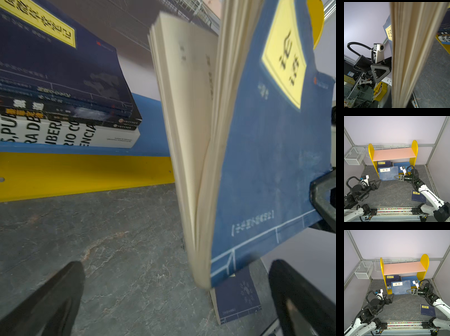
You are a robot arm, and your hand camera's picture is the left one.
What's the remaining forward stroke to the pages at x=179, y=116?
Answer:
I'd say 0.022 metres.
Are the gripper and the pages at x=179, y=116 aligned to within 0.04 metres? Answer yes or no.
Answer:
No.
